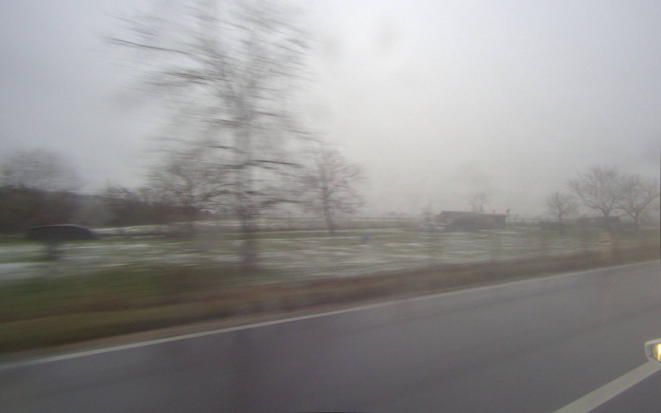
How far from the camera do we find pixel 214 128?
39.9ft

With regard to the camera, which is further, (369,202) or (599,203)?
(599,203)

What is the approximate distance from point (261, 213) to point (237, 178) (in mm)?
1754

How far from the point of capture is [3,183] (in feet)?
104

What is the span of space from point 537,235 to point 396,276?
10061 millimetres

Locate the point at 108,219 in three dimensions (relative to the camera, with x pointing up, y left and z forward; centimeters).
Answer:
(-198, 4282, 6479)

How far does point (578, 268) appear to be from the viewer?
31.7ft

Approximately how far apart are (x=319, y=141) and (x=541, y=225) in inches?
450

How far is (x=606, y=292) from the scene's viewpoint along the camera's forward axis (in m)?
12.0

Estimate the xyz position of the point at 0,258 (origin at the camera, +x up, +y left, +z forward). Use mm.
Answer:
(-2412, 16646, 16994)

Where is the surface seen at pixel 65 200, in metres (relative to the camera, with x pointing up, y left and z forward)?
(0.80, 26.16, 33.20)

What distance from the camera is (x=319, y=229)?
4551cm

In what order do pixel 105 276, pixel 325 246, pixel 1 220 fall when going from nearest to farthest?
pixel 105 276 < pixel 325 246 < pixel 1 220

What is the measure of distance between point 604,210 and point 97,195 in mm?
65054

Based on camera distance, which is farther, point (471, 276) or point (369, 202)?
point (369, 202)

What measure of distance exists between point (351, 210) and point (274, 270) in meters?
3.92

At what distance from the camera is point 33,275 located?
42.1ft

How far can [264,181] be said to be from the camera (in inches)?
537

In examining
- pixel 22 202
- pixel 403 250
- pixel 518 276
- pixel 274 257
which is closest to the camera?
pixel 518 276

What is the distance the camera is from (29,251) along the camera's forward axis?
2090cm

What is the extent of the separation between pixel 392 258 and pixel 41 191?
34287 millimetres

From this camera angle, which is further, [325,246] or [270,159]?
[325,246]

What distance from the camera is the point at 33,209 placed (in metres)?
32.0
